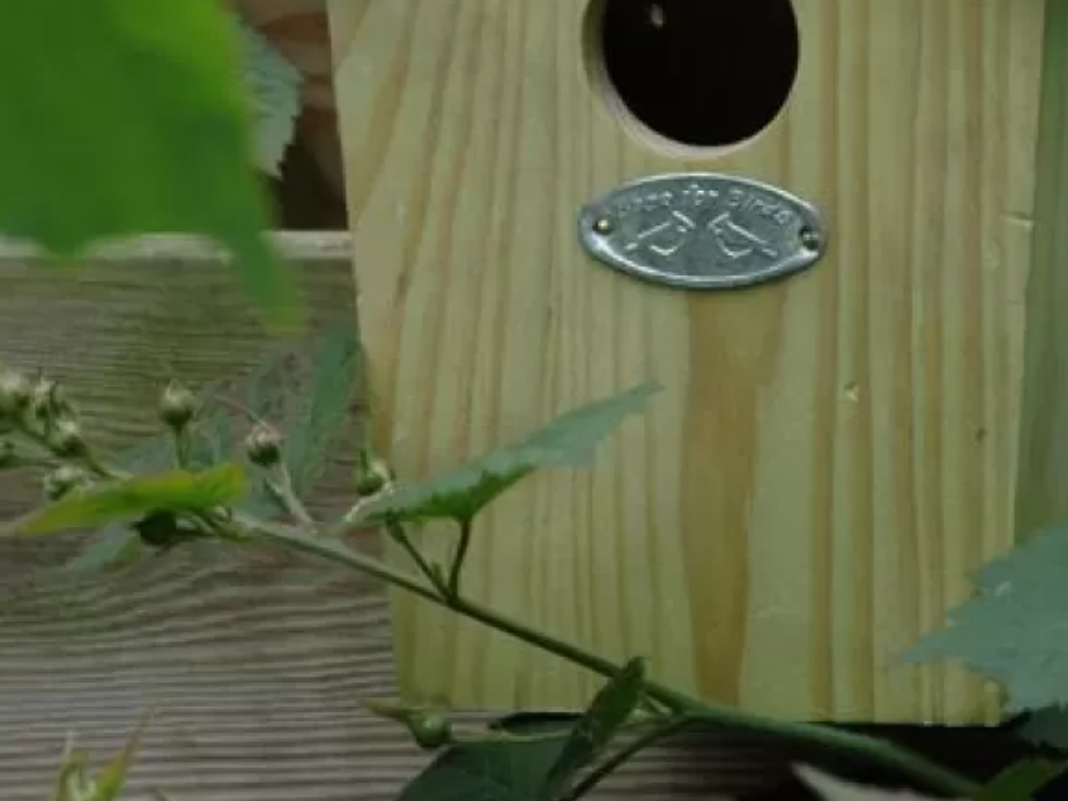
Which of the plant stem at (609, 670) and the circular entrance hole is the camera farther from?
the circular entrance hole
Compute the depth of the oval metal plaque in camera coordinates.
~632 mm
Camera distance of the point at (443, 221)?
~648 mm
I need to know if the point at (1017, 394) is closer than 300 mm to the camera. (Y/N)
N
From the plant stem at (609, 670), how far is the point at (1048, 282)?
~87 mm
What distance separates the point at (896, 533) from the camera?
~627 mm
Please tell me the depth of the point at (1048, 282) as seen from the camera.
~630 mm
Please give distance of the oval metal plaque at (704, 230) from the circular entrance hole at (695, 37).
~100 mm
